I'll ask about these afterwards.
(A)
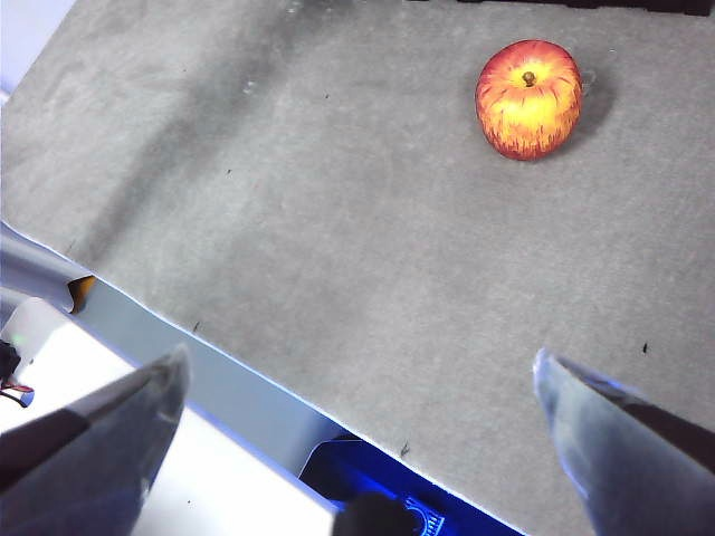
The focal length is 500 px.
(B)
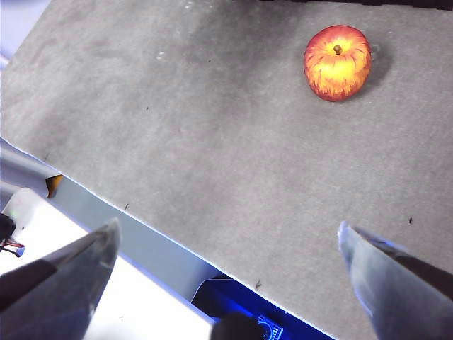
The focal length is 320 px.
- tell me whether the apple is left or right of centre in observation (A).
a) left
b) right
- b
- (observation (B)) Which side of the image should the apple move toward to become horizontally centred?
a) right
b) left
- b
